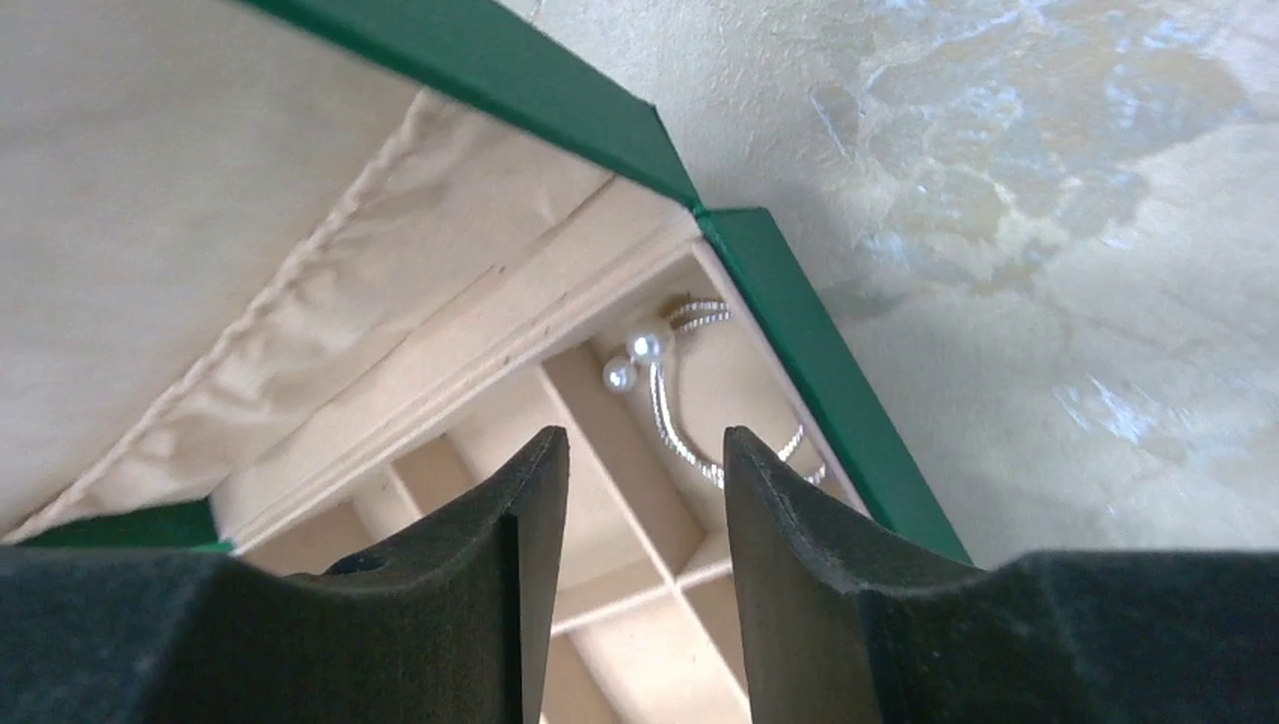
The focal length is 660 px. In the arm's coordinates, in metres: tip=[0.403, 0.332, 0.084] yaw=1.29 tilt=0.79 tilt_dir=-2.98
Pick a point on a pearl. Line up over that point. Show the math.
Pearl: pixel (650, 338)
Where the gripper would land: (727, 382)
Error right in the picture ≈ -0.023 m
Error up in the picture ≈ 0.014 m
Picture right, in the arm's axes = (cos(yaw), sin(yaw)) = (cos(1.29), sin(1.29)) = (0.277, 0.961)
Picture up, in the arm's axes = (-sin(yaw), cos(yaw)) = (-0.961, 0.277)
Move = error right × picture right + error up × picture up = -0.023 × (0.277, 0.961) + 0.014 × (-0.961, 0.277) = (-0.020, -0.018) m
Target = tip + move = (0.403, 0.332) + (-0.020, -0.018) = (0.383, 0.314) m
Length of the move = √((-0.020)² + (-0.018)²) = 0.027 m
Lined up to begin with (within 0.02 m)? 0.027 ≥ 0.02, so no
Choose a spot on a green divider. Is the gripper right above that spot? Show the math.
Green divider: pixel (748, 240)
Where the gripper would land: (727, 382)
Error right in the picture ≈ 0.014 m
Error up in the picture ≈ 0.044 m
Picture right, in the arm's axes = (cos(yaw), sin(yaw)) = (cos(1.29), sin(1.29)) = (0.277, 0.961)
Picture up, in the arm's axes = (-sin(yaw), cos(yaw)) = (-0.961, 0.277)
Move = error right × picture right + error up × picture up = 0.014 × (0.277, 0.961) + 0.044 × (-0.961, 0.277) = (-0.038, 0.026) m
Target = tip + move = (0.403, 0.332) + (-0.038, 0.026) = (0.365, 0.358) m
Length of the move = √((-0.038)² + 0.026²) = 0.046 m
Lined up (within 0.02 m)? 0.046 ≥ 0.02, so no
